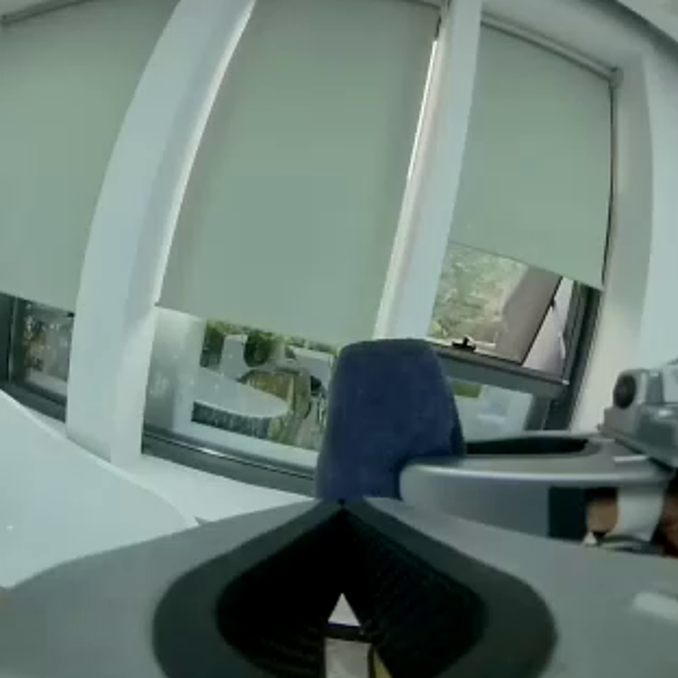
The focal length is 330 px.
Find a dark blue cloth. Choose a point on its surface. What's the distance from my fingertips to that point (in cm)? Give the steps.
Where the fingertips would meet: pixel (369, 496), depth ≈ 11.0 cm
Dark blue cloth: pixel (392, 409), depth ≈ 15.8 cm
Ahead = object depth - fingertip depth = 15.8 - 11.0 = 4.8 cm
Right of the fingertips ≈ 1.4 cm
Down from the fingertips ≈ -2.2 cm
Straight-line distance = sqrt(ahead^2 + right^2 + down^2) = sqrt(4.8^2 + 1.4^2 + (-2.2)^2) = 5.5 cm
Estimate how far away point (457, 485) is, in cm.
13.0
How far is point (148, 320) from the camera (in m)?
1.068
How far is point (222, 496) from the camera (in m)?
1.108
